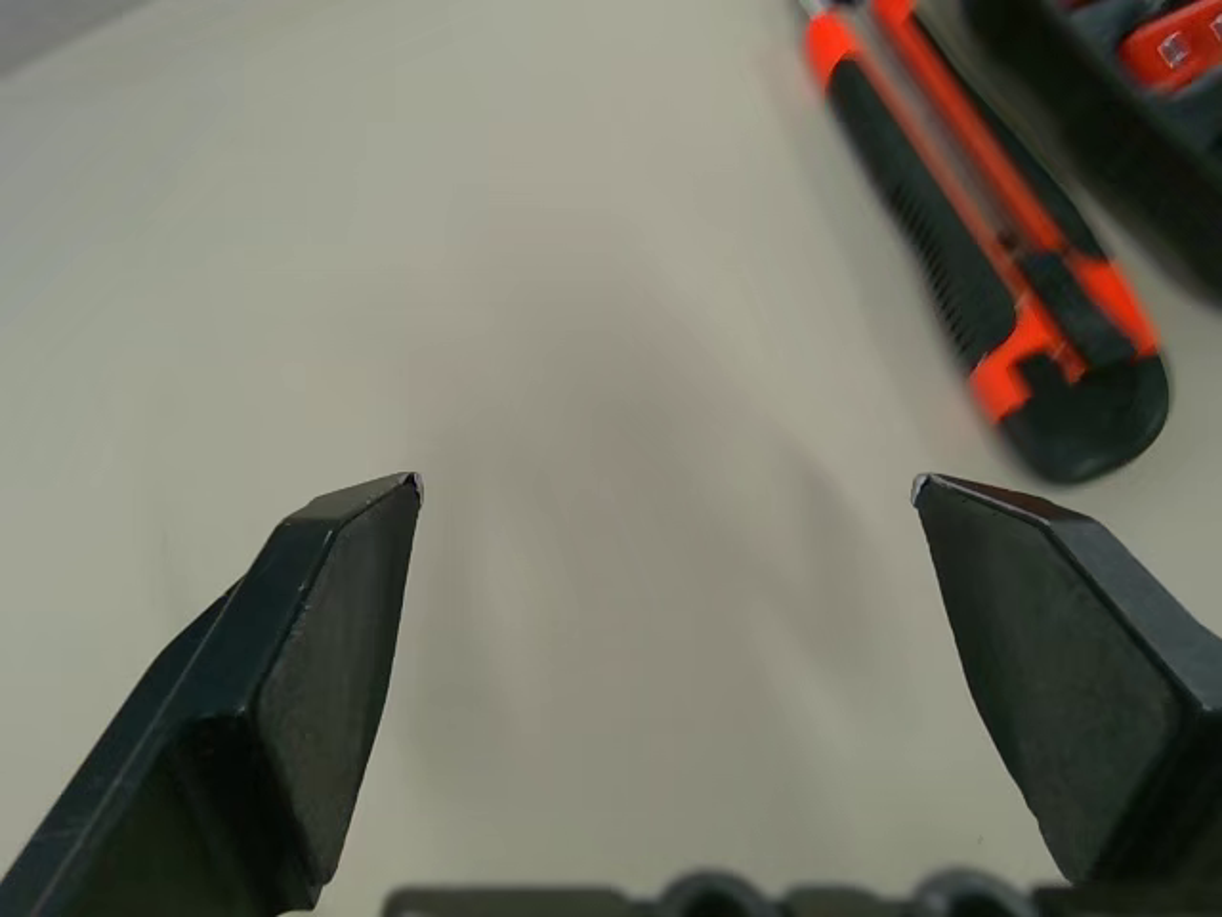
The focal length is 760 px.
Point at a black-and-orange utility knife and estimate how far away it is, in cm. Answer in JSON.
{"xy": [1054, 339], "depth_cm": 15.8}
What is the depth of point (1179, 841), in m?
0.06
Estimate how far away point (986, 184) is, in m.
0.17
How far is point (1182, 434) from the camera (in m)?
0.17
